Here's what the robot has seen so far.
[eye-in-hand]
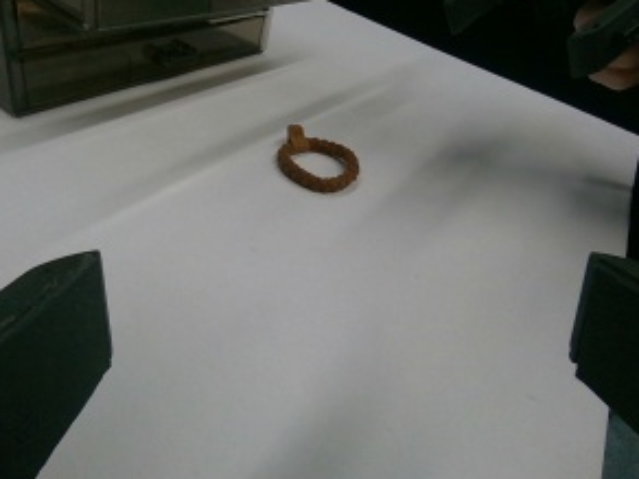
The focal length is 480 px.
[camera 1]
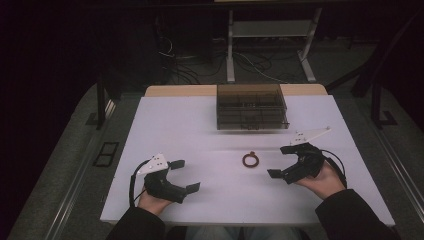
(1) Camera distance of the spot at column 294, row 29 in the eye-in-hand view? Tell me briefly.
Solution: About 50.3 cm.
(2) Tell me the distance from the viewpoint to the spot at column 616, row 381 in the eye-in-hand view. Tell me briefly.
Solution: The spot at column 616, row 381 in the eye-in-hand view sits about 8.0 cm away.
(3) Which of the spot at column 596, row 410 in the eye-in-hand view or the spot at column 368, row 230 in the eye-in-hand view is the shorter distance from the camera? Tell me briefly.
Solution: The spot at column 596, row 410 in the eye-in-hand view is closer.
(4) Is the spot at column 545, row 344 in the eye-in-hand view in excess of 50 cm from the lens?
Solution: no
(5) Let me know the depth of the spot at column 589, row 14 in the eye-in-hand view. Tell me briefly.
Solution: 29.0 cm from the camera.
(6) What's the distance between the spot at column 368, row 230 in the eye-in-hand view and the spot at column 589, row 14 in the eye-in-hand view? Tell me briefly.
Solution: 18.9 cm
